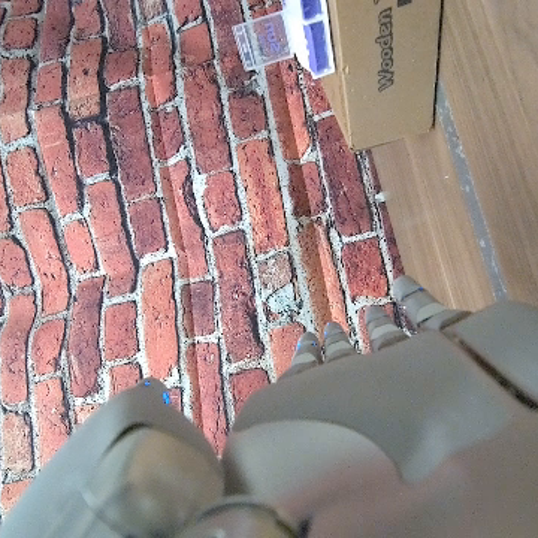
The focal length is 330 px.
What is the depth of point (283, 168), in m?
0.534
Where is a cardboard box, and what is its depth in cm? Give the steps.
Location: (381, 84)
Opposite edges: (337, 71), (435, 77)
Span in pixels = √((435 − 337)² + (77 − 71)²) = 98 px
True span ≈ 7.1 cm
Distance from the camera = focal length × true span ÷ span in pixels = 330 × 7.1 ÷ 98 = 23.9 cm
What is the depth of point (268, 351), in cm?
49.3
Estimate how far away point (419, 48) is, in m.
0.223
